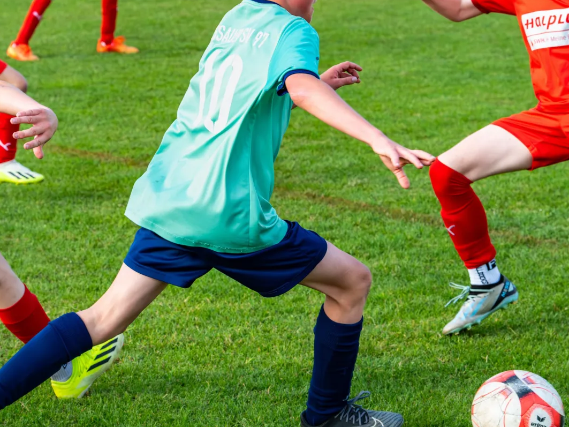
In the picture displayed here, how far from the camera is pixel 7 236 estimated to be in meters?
5.37

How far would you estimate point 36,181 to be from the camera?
6.25 m

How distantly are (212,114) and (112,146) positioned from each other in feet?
13.1

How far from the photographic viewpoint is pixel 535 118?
435 centimetres

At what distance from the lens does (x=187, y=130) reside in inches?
124

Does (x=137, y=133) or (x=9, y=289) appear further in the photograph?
(x=137, y=133)

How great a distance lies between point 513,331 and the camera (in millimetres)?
4333

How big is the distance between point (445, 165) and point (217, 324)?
108cm

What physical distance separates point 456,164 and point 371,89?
165 inches

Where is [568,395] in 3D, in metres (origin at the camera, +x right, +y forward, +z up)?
(0.95, 3.79, -0.61)

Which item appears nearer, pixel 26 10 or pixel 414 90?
pixel 414 90

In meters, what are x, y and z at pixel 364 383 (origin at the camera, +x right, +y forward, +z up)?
(0.28, 3.88, -0.59)

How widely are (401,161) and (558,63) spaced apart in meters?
1.89

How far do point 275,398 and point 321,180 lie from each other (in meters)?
2.67

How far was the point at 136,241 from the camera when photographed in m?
3.16

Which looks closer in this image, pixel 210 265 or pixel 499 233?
pixel 210 265

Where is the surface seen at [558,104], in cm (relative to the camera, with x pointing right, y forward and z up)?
(105, 430, 42)

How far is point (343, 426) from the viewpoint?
3420 mm

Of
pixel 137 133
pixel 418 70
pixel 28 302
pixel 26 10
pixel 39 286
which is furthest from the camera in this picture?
pixel 26 10

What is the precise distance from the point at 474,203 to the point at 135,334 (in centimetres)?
141

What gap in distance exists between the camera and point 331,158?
672cm

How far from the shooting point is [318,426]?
11.3 ft

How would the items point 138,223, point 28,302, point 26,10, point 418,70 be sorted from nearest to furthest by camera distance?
1. point 138,223
2. point 28,302
3. point 418,70
4. point 26,10
